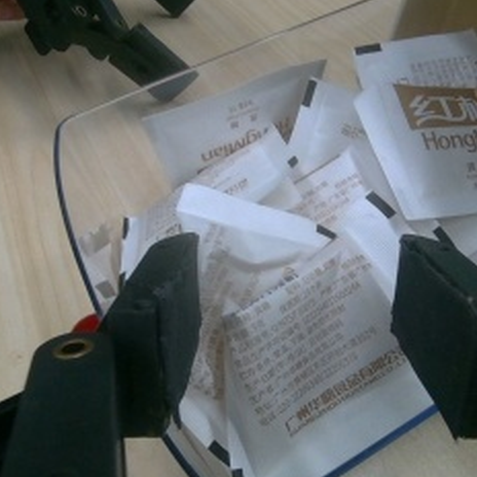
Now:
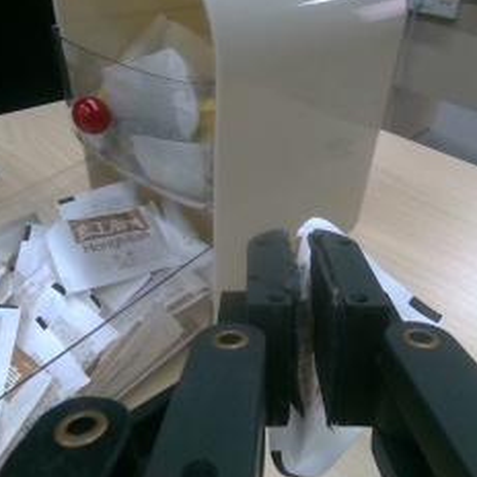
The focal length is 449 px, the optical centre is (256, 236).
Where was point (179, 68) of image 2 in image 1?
out of view
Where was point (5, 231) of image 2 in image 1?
[275, 84]
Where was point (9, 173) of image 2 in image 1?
[209, 3]
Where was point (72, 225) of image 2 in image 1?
[402, 94]
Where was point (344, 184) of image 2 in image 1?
out of view
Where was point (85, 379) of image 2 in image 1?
hidden
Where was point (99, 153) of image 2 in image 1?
out of view
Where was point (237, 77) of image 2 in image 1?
out of view
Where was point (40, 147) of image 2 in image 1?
out of view
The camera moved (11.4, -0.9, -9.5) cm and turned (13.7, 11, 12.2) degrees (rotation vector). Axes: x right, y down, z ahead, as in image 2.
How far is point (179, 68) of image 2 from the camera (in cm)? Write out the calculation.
In image 1: out of view, so can't triangulate
Estimated depth ≈ 18.1 cm
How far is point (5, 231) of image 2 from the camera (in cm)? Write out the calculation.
In image 1: (275, 84)
Lens distortion: small
Without the rotation = (275, 84) rotated by (-13.7, -11, -12.2) degrees = (169, 203)
Parallax in x = 169 − 5 = 164 px
Pixels from centre = 169 − 256 = -87 px
Depth = (focal length × move right − pixels from centre × move ahead) ÷ parallax = (449 × 11.4 − (-87) × (-9.5)) ÷ 164 = (5118.6 − 826.5) ÷ 164 = 4292.1 ÷ 164 = 26.2 cm
